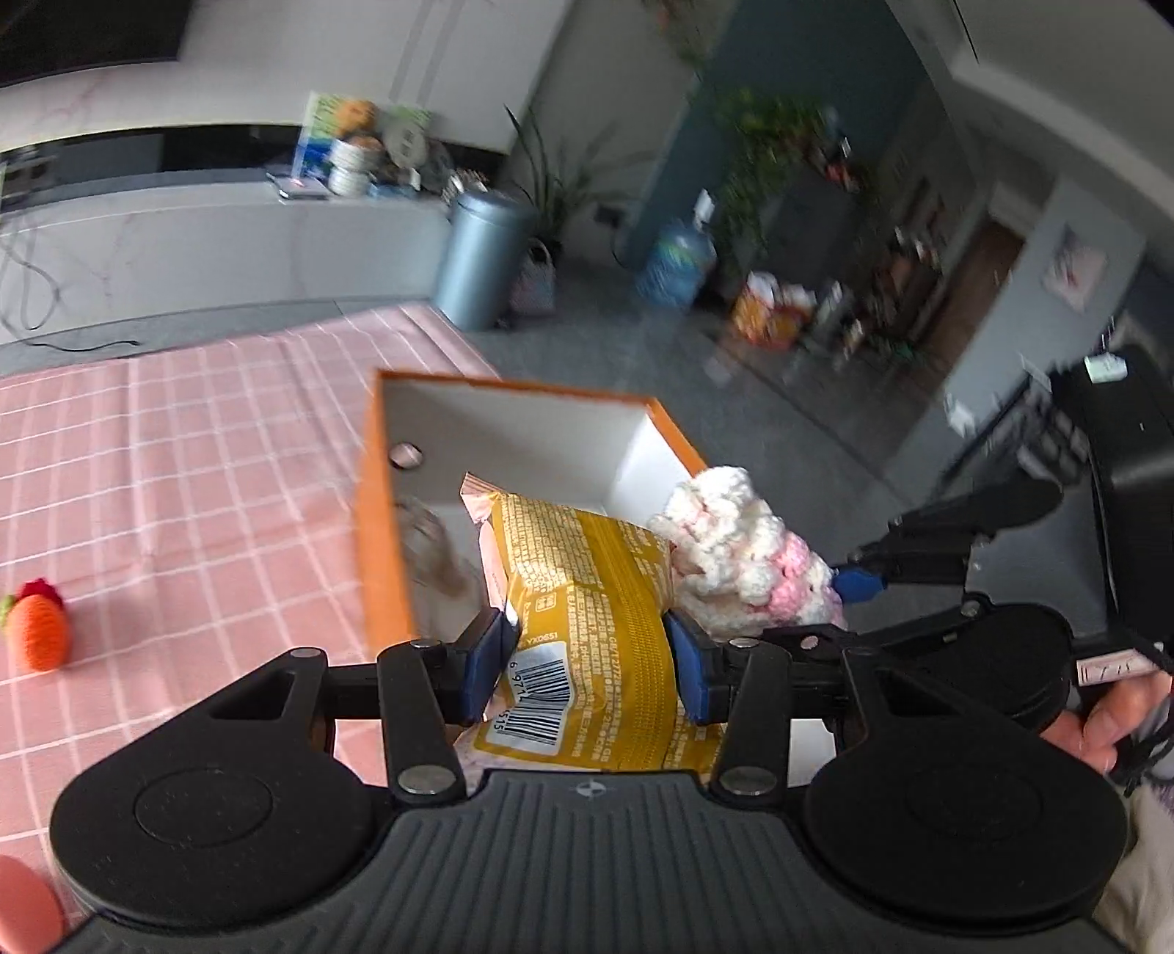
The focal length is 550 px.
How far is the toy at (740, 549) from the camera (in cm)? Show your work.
True size ≈ 7.0 cm
Edges: (713, 467), (767, 628)
Size in pixels = √((767 - 713)² + (628 - 467)²) = 170 px
Depth = focal length × true size / size in pixels = 550 × 7.0 / 170 = 22.6 cm
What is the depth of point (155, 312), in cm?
105.1
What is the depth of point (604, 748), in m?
0.117
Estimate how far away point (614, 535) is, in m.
0.164
